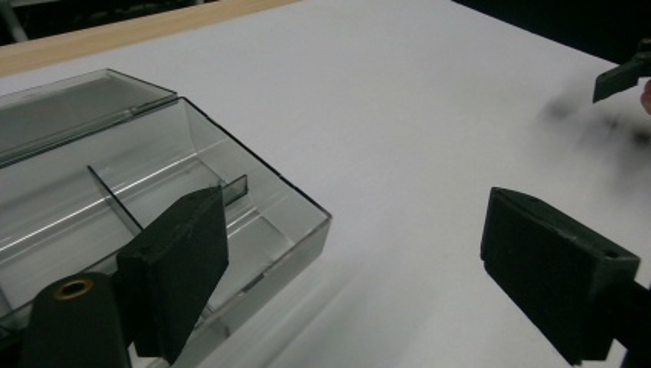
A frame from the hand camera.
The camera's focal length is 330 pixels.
Prompt: closer to camera: the point at (352, 253) or the point at (418, 120)?
Response: The point at (352, 253)

Prompt: closer to camera: the point at (547, 299) or the point at (31, 221)?
Response: The point at (547, 299)

Prompt: closer to camera: the point at (355, 244) or the point at (175, 89)?
Response: The point at (355, 244)

Prompt: What's the range from the camera to the point at (43, 284), in inches?
Response: Roughly 6.3 inches

Prompt: Tell me how far it is between the point at (31, 221) and the point at (175, 89). [inches]
Response: Roughly 5.8 inches

Prompt: If I drew a straight line from the point at (352, 253) to the point at (355, 244), how long would it be, in inches?
Response: Roughly 0.3 inches

